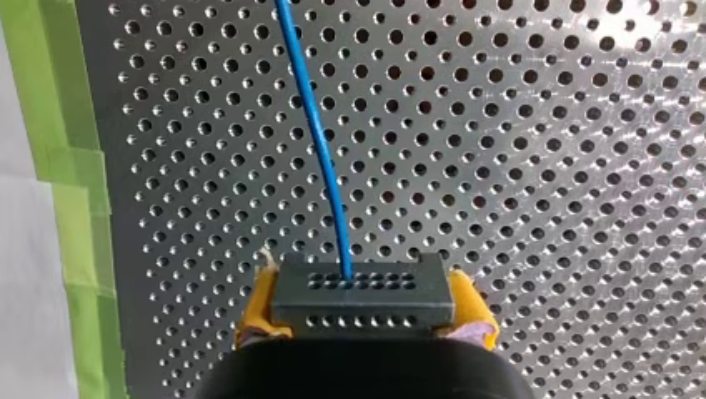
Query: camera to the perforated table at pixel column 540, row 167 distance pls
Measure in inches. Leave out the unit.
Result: 12.5
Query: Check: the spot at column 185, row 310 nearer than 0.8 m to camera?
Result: Yes.
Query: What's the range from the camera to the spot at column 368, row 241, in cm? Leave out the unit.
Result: 34.6
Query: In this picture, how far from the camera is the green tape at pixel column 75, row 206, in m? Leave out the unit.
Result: 0.356
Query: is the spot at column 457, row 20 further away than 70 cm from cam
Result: No.
